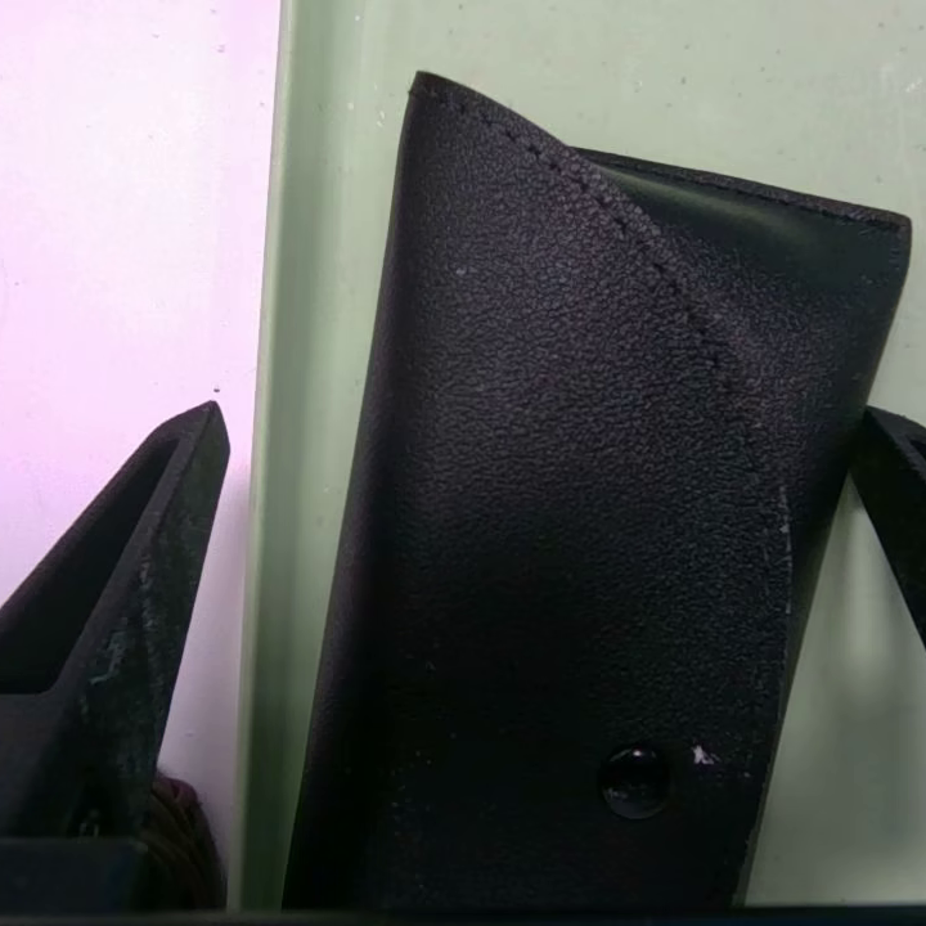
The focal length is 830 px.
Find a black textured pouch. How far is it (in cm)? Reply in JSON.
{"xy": [639, 306], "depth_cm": 10.2}
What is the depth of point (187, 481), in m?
0.10
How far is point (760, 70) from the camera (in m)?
0.13
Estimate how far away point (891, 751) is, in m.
0.13
